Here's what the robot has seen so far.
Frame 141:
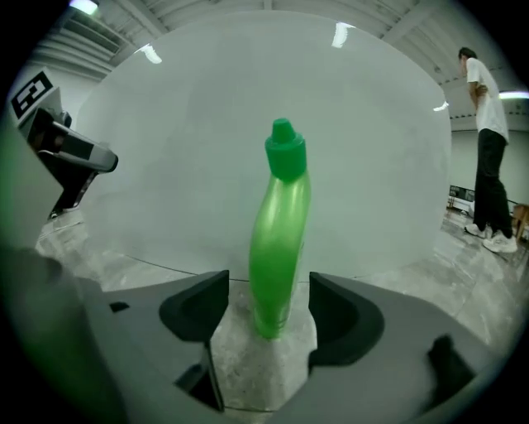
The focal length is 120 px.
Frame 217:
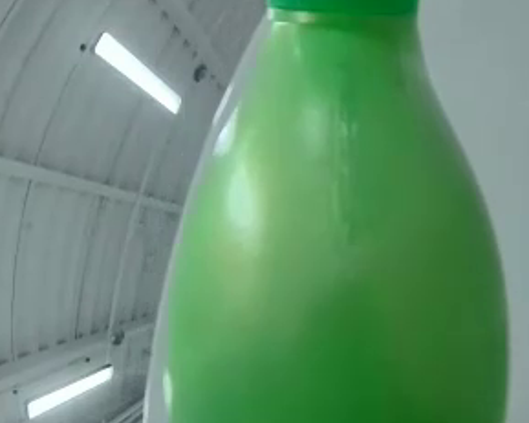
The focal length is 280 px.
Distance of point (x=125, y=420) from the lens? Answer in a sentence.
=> The distance between the lens and point (x=125, y=420) is 3.131 m.
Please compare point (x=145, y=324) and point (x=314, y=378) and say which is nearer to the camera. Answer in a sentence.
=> In the depth comparison of point (x=145, y=324) and point (x=314, y=378), the closer one is point (x=314, y=378).
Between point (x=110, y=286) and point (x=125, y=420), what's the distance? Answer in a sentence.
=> The segment joining point (x=110, y=286) and point (x=125, y=420) has a length of 1.917 m.
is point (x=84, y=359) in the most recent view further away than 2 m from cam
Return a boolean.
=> True
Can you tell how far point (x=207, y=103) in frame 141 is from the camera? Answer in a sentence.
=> Measured from the camera, point (x=207, y=103) in frame 141 is 0.450 m away.
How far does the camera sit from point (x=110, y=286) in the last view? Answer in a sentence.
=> Point (x=110, y=286) in the last view is at a depth of 3.214 m.
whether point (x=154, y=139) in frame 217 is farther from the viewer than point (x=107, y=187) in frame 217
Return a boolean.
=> True
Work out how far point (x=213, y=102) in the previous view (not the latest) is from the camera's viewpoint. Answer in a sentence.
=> Relative to the camera, point (x=213, y=102) in the previous view (not the latest) sits at a depth of 0.449 m.
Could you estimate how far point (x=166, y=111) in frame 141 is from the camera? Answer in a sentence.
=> The range from the camera to point (x=166, y=111) in frame 141 is 0.449 m.
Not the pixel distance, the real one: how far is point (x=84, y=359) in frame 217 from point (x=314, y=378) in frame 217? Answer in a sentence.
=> A string stretched from point (x=84, y=359) in frame 217 to point (x=314, y=378) in frame 217 would measure 3.953 m.
